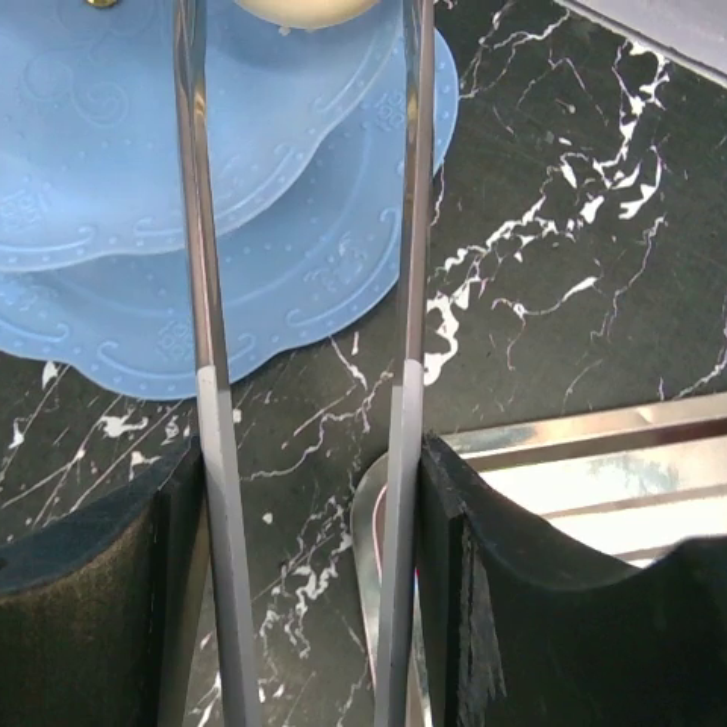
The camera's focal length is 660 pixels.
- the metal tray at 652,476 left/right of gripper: right
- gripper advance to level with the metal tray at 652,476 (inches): 2.7
